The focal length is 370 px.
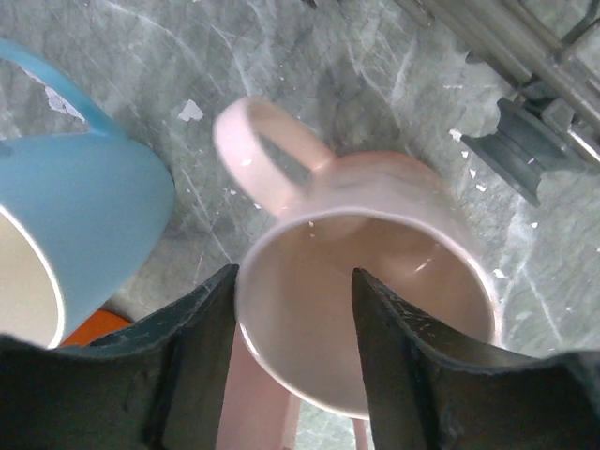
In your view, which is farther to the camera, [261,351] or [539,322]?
[539,322]

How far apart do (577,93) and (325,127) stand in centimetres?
11.6

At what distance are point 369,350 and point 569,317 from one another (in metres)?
0.157

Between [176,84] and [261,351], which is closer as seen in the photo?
[261,351]

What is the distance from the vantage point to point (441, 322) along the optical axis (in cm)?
9.3

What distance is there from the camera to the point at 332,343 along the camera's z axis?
157 millimetres

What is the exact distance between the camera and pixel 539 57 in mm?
81

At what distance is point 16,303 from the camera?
6.40 inches

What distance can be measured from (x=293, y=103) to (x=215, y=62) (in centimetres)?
4.4

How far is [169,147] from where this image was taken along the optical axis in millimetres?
206

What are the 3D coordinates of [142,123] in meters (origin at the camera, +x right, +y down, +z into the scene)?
(-0.087, -0.058, 0.203)

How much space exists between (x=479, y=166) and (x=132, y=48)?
0.185 metres

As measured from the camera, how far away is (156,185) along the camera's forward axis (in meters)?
0.191

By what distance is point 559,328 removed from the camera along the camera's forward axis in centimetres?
20.9

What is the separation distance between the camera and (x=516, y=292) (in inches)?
8.05

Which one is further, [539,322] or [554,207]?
[539,322]

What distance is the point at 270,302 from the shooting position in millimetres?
146

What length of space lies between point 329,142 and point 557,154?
11.2 cm

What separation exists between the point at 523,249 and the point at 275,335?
0.141 meters

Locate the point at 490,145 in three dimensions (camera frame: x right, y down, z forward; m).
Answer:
(0.052, -0.022, 0.099)

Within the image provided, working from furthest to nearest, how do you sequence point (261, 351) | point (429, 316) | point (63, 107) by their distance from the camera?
point (63, 107) > point (261, 351) > point (429, 316)

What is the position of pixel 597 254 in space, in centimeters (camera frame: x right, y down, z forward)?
(15.5, 1.4, 18.8)

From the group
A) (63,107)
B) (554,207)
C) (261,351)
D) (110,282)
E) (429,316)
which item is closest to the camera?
(429,316)
